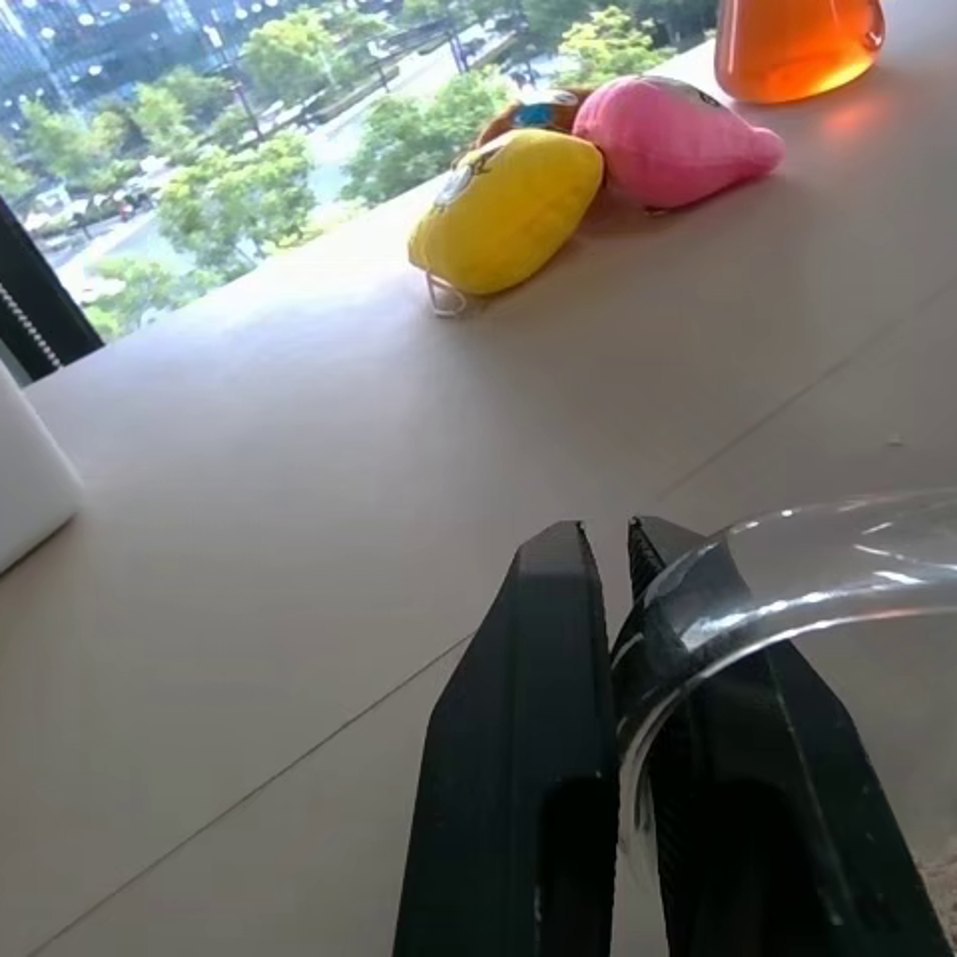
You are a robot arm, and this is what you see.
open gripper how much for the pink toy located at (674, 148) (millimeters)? About 55 mm.
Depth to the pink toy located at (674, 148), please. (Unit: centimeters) About 36.7 cm.
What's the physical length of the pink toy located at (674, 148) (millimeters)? About 81 mm.
